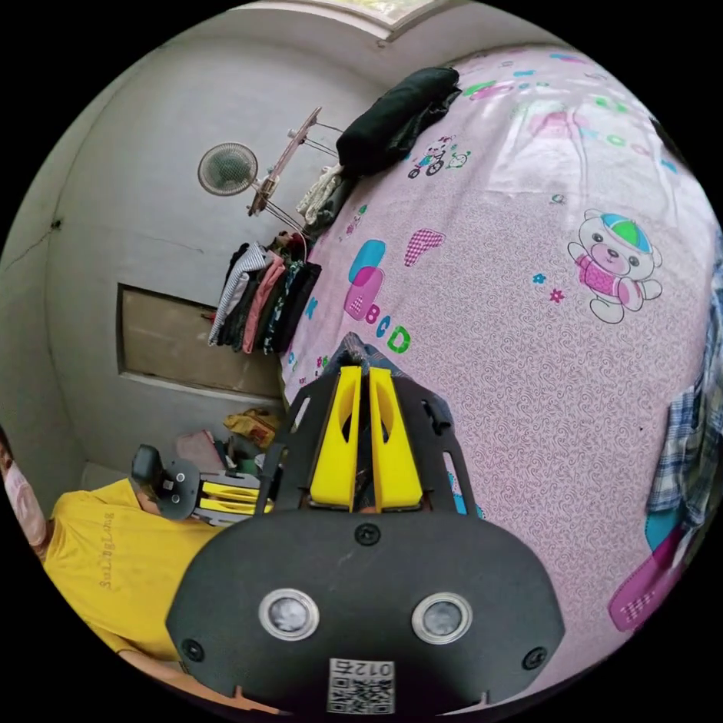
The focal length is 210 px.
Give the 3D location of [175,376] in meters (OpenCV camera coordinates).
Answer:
(-1.852, 0.135, 1.670)

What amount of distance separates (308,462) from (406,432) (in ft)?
0.122

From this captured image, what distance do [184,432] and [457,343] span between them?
286.4cm

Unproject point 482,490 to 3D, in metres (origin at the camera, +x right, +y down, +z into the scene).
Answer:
(0.133, 0.142, 0.190)

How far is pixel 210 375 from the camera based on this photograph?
73.75 inches

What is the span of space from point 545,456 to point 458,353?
0.159 metres

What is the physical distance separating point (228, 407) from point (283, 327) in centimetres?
184.9

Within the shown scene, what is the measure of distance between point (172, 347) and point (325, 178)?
1.864 m

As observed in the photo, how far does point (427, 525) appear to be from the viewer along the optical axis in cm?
4.4

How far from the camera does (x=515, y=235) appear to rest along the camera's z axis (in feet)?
0.698

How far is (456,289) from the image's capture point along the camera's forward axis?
0.279 metres

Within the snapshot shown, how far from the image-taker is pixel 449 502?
54 millimetres

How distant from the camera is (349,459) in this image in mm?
68

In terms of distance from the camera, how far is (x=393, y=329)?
362mm

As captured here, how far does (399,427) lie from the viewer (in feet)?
0.260

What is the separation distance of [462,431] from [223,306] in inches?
32.15

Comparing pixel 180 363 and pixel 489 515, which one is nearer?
pixel 489 515

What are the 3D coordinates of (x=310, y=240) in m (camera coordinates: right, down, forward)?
(-0.271, -0.643, 1.031)

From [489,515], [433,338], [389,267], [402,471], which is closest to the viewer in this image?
[402,471]

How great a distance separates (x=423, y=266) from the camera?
0.338 m

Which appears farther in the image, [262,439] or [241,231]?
[262,439]

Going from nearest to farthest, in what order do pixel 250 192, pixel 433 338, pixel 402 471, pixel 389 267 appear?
pixel 402 471
pixel 433 338
pixel 389 267
pixel 250 192

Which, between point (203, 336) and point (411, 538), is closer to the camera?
point (411, 538)
